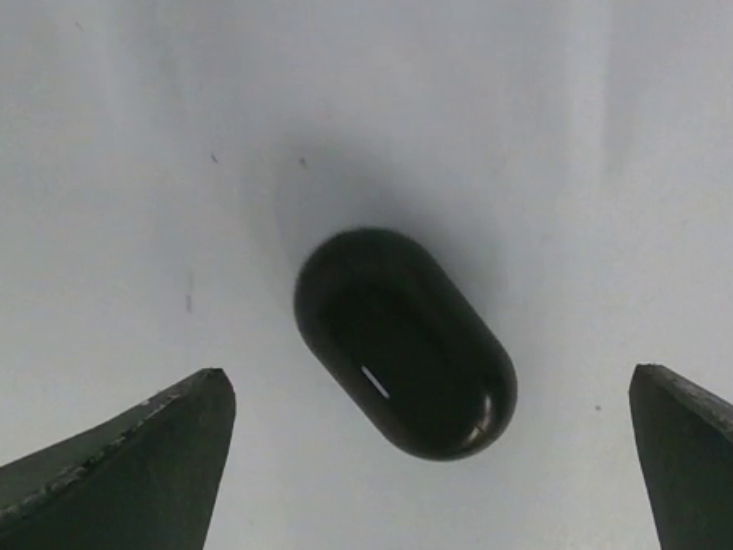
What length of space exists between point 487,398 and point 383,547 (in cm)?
7.3

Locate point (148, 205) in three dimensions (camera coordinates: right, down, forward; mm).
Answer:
(-58, -19, 195)

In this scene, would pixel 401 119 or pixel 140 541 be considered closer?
pixel 140 541

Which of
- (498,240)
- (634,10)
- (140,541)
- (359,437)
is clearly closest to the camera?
(140,541)

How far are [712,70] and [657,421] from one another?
3.32 inches

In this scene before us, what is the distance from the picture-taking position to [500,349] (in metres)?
0.178

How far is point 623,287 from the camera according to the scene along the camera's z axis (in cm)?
17.4

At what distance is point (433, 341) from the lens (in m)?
0.171

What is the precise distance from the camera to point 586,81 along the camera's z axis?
16.1 centimetres

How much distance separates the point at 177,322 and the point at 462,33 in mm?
111

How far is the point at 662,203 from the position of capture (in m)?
0.166

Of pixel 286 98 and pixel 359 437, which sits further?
pixel 359 437

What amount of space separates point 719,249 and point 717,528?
0.296 ft

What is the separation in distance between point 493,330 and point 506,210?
0.108 ft

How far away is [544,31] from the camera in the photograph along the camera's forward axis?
0.160m

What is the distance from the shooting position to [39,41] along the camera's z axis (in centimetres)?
18.8

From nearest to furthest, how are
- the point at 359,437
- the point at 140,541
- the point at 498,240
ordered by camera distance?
the point at 140,541
the point at 498,240
the point at 359,437

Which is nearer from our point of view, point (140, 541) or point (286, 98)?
point (140, 541)

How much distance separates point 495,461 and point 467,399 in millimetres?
36

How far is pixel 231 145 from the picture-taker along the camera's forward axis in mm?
185

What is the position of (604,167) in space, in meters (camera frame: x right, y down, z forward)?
(0.058, -0.026, 0.166)

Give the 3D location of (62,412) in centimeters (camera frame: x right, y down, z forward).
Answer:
(-9.3, 4.3, 22.3)

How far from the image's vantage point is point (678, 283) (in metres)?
0.170
